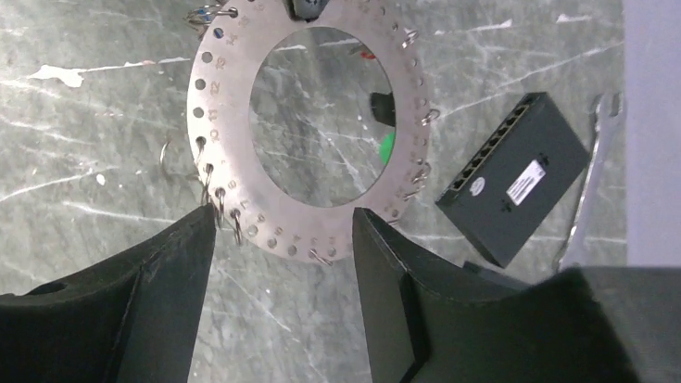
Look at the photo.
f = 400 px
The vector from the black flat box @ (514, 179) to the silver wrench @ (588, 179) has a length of 13 cm.
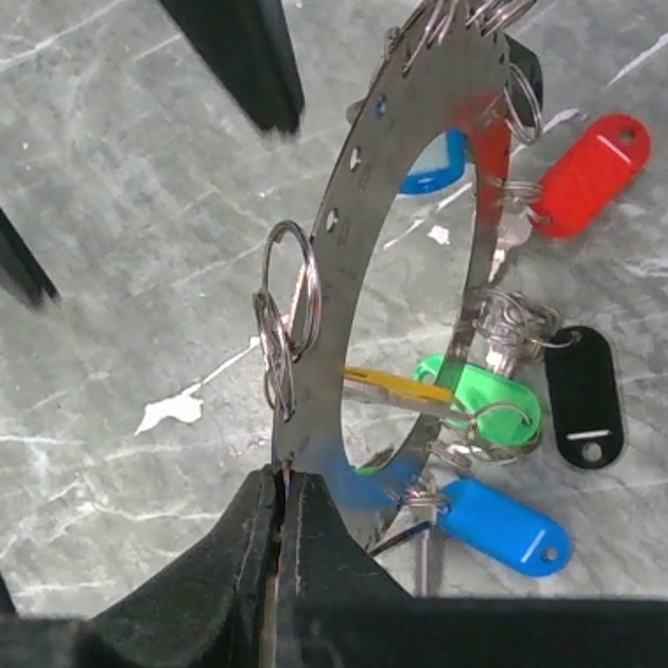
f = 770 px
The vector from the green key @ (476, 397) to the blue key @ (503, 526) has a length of 4 cm.
